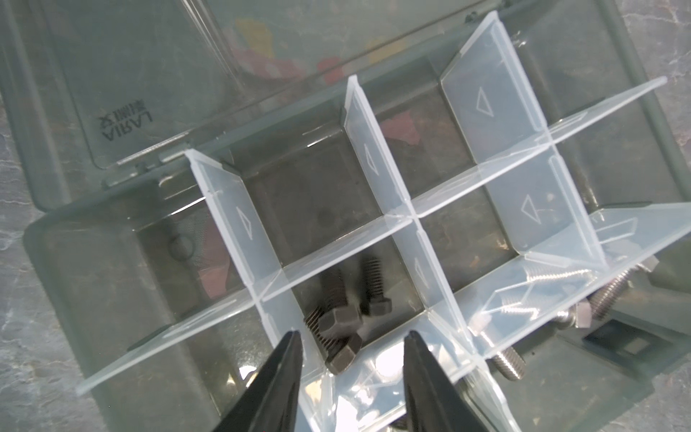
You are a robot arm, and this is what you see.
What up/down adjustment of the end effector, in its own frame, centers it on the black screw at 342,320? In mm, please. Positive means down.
23

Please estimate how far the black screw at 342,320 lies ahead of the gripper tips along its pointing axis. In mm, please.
32

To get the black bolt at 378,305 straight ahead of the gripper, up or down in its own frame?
down

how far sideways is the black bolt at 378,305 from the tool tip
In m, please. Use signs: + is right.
0.017

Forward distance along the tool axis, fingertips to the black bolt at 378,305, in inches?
1.5

